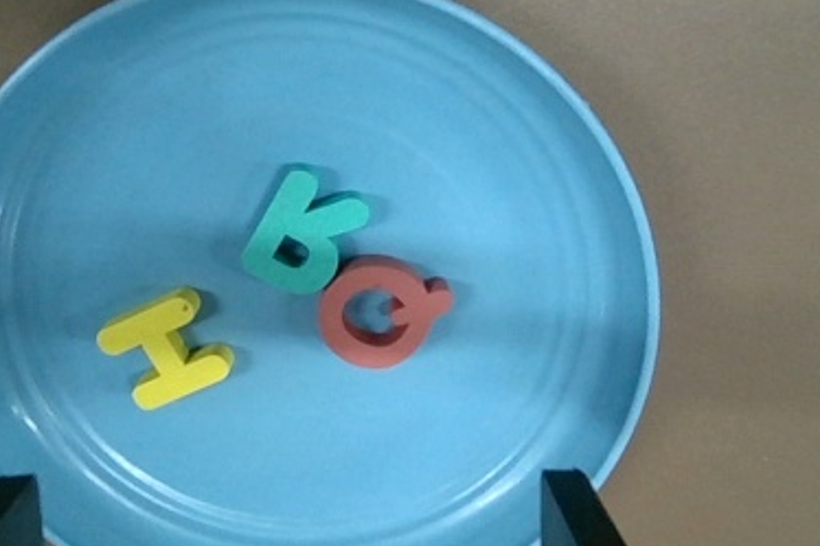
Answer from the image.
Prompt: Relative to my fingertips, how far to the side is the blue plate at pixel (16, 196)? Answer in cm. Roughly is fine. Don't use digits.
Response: eight centimetres to the left

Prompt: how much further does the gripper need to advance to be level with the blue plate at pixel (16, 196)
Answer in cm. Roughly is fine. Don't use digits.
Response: seven centimetres

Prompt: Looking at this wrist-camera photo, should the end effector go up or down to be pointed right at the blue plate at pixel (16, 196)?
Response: up

